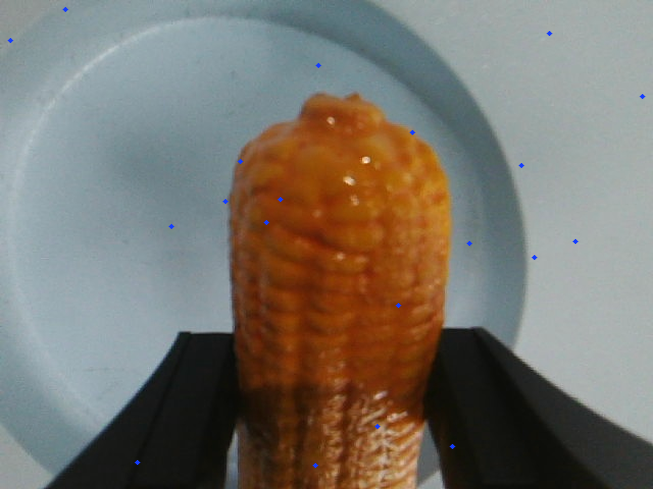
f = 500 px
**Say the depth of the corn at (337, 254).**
around 0.086 m

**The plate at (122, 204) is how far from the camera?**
around 0.169 m

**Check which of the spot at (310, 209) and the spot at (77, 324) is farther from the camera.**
the spot at (77, 324)

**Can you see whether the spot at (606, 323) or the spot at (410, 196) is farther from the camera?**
the spot at (606, 323)

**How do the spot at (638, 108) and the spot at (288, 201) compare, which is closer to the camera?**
the spot at (288, 201)

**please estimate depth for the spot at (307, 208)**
around 0.084 m

